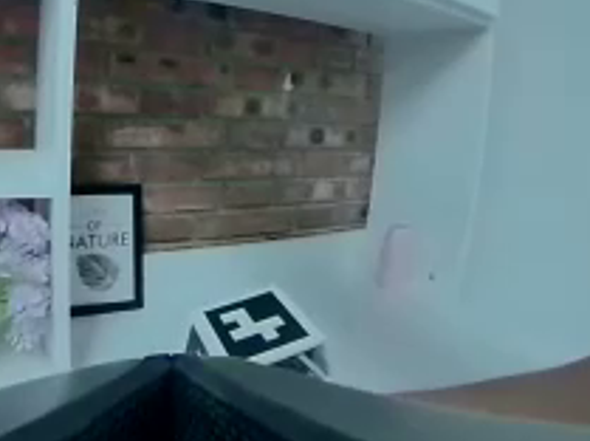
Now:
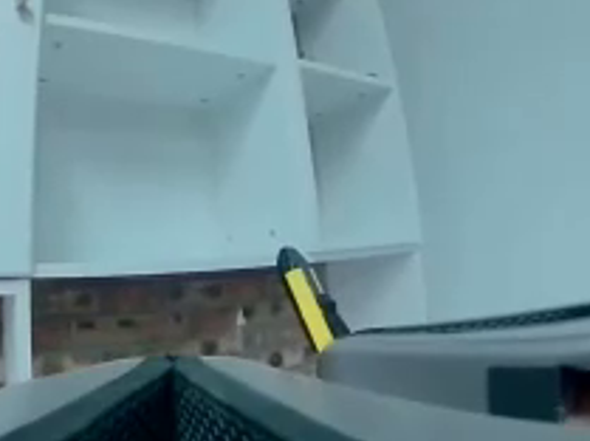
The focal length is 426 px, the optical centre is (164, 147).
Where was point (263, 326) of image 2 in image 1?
[310, 98]
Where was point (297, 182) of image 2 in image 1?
out of view
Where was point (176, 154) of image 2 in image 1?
out of view
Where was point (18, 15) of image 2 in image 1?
out of view
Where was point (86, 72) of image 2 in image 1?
out of view
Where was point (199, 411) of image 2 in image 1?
on the gripper
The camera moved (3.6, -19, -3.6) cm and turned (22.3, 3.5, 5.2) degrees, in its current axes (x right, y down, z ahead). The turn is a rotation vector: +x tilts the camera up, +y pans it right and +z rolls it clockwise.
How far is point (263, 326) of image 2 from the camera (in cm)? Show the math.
Match in image 1: (310, 98)
Lens distortion: too large to triangulate
Depth ≈ 90.1 cm
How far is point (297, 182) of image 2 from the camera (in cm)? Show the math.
Match in image 1: out of view, so can't triangulate
Depth ≈ 63.7 cm
